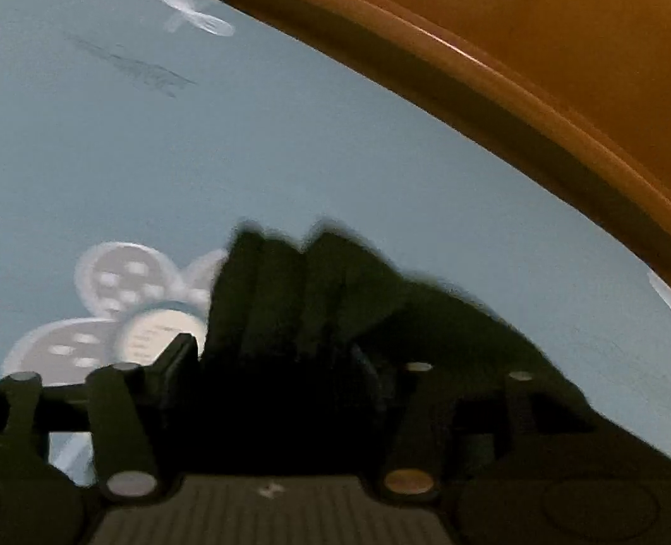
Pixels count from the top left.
Prompt: what is distance between the point at (151, 168) and the point at (572, 179)
I need it in mm.
Response: Roughly 354 millimeters.

Prompt: Estimate the distance from the camera to the point at (572, 179). I need it in mm.
Response: It's about 386 millimeters away.

Prompt: how far the point at (19, 141) from the point at (409, 189)
I need it in mm.
Response: Close to 290 millimeters.

Prompt: How far away does the point at (151, 168) sit from the point where this was shot, in mm?
Response: I'd estimate 293 millimeters.

Prompt: Which is closer to where the photo was taken from, the point at (143, 355) or the point at (237, 147)?
Response: Closer: the point at (143, 355)

Prompt: Given the point at (162, 208) and the point at (409, 189), return the one closer to the camera.
Response: The point at (162, 208) is nearer the lens.

Prompt: Find the depth of the point at (19, 141). I need it in mm.
Response: That's 269 millimeters.

